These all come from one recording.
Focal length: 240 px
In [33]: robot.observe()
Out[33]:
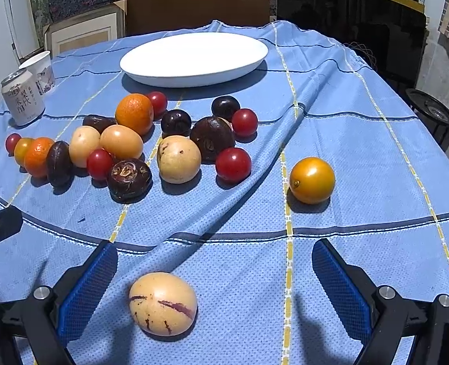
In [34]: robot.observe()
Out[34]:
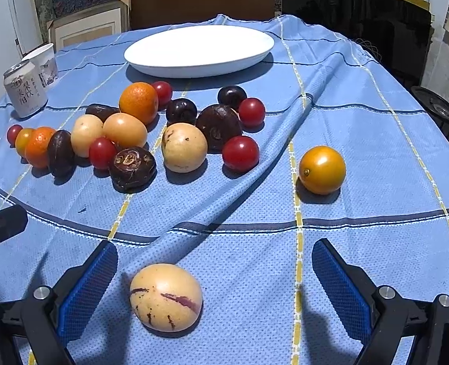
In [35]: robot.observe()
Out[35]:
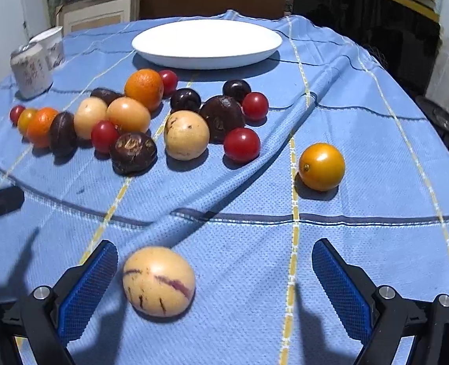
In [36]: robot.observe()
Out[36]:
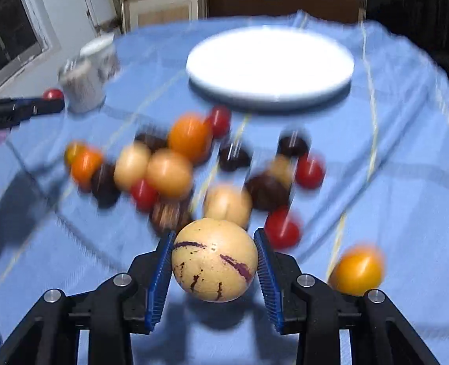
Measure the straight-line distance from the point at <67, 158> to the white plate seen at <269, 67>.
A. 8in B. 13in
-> B
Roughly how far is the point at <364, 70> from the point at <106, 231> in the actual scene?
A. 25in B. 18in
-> B
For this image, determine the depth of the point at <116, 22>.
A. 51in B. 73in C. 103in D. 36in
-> A
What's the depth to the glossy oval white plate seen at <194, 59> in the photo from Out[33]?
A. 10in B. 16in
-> B
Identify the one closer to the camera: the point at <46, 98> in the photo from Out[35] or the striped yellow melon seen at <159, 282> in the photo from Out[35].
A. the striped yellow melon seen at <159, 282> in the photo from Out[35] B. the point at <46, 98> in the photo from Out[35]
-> A
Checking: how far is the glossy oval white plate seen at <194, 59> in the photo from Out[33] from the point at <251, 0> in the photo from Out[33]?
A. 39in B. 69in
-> A
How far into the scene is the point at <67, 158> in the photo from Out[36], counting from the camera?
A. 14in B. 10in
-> B
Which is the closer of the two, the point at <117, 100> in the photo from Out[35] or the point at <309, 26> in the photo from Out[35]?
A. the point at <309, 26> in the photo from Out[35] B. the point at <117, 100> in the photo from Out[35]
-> B
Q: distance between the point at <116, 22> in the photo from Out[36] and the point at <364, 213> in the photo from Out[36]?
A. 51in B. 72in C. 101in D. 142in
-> B
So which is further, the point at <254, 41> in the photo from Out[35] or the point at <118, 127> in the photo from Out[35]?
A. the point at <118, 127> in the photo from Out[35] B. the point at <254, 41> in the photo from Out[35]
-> B
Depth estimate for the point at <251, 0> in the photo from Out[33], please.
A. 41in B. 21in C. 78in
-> A
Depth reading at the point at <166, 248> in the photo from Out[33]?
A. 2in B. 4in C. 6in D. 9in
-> C
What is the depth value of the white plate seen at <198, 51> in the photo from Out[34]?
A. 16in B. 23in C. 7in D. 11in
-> A
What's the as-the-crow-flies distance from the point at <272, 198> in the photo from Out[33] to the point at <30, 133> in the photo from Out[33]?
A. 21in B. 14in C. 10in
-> B
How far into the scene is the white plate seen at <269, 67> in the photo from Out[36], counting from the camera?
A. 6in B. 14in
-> B
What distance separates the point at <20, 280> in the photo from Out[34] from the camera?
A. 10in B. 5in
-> B
